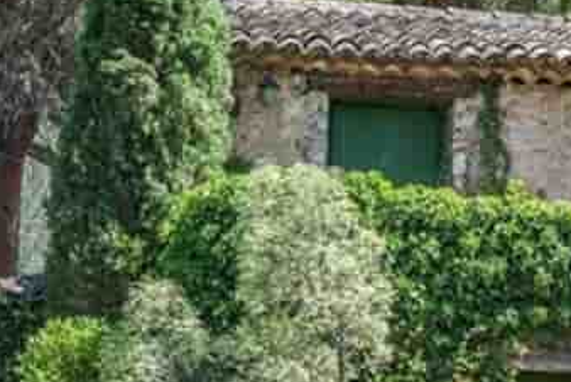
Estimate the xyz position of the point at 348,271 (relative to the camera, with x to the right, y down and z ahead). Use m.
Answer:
(0.47, 0.60, 11.26)

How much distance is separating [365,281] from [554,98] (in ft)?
13.9

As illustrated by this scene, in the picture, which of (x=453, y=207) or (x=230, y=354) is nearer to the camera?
(x=230, y=354)

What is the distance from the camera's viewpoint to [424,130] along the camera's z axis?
50.5ft

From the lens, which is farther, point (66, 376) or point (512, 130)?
point (512, 130)

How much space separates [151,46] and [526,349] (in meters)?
4.80

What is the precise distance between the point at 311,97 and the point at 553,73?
7.91 feet

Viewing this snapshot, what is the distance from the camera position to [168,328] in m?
11.3

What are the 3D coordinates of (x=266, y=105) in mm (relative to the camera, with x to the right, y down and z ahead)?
(-193, -857, 15246)

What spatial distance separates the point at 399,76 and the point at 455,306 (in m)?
2.87

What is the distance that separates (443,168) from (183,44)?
2876mm

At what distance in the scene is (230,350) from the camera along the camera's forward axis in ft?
36.5

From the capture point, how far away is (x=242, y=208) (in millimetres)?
12306

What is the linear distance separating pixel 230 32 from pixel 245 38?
0.23 m

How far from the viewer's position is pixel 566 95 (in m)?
15.0

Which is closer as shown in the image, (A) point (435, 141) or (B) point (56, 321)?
(B) point (56, 321)

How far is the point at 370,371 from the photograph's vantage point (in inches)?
496

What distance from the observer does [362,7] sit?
1686 centimetres

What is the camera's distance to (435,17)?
642 inches

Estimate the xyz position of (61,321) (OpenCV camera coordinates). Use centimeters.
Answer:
(-196, 115, 1342)

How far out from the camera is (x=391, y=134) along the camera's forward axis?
1531cm
